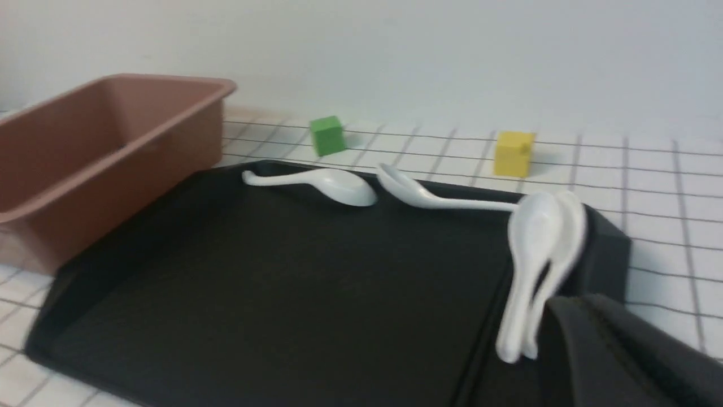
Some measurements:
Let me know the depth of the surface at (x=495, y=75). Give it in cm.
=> 56.1 cm
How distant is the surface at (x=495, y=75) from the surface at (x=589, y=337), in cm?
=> 51.0 cm
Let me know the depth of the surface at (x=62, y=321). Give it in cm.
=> 39.9 cm
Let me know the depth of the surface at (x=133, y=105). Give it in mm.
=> 647 mm
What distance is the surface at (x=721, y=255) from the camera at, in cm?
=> 38.7 cm
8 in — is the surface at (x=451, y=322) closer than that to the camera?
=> No
